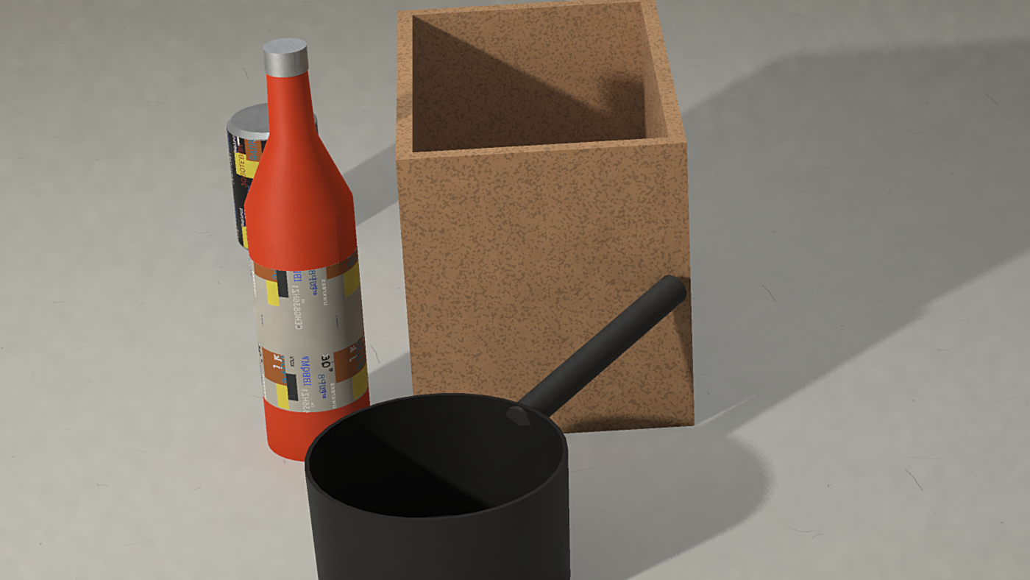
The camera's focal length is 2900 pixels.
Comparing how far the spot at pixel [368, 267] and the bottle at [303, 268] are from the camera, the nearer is the bottle at [303, 268].
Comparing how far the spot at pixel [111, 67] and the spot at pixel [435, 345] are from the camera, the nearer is the spot at pixel [435, 345].
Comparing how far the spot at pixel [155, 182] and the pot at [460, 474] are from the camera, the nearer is the pot at [460, 474].
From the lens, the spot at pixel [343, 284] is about 2.02 metres away.
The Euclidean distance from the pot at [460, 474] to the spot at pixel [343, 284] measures 0.16 metres.
